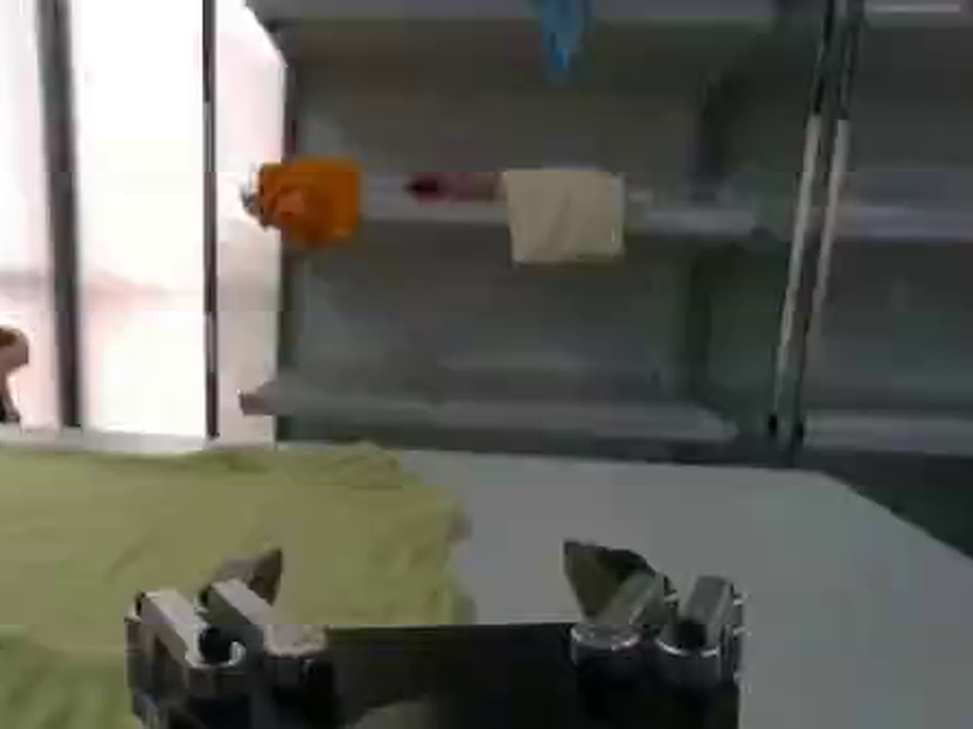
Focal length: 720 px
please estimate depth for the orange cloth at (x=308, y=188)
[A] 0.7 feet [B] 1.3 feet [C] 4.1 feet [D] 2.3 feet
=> [C] 4.1 feet
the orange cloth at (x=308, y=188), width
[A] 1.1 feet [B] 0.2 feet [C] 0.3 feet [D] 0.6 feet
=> [D] 0.6 feet
